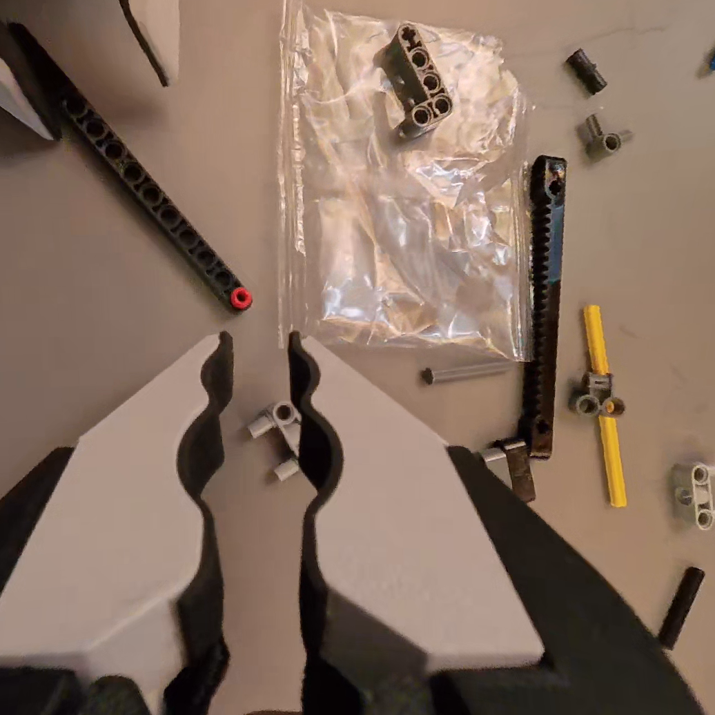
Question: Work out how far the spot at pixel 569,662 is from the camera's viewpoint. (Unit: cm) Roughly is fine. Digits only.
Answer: 7

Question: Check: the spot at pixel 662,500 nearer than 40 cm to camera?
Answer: yes

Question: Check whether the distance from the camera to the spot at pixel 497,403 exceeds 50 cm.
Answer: no

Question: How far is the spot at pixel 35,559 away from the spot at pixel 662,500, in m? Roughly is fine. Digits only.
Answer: 0.22

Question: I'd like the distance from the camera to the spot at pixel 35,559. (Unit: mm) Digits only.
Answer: 66

